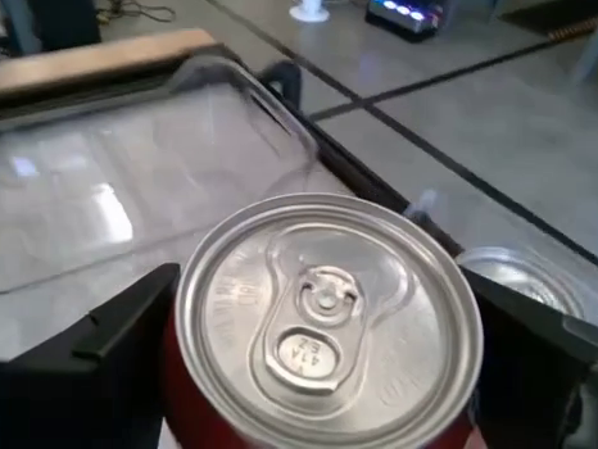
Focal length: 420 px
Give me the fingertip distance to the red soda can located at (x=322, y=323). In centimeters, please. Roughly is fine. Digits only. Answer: 3
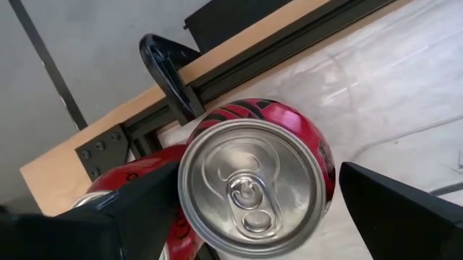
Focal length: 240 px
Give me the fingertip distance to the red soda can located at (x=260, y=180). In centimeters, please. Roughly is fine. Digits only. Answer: 2
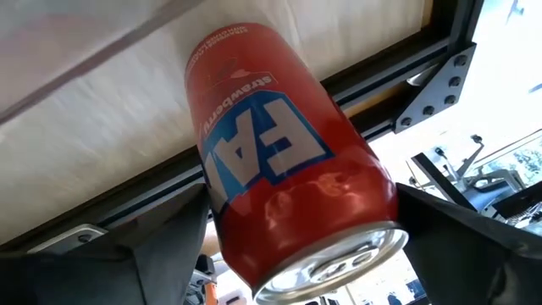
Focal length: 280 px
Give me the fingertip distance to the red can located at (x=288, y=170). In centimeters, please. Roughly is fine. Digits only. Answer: 3
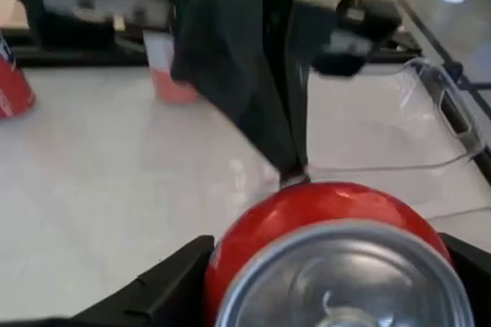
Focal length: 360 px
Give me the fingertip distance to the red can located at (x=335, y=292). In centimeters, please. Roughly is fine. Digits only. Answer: 4
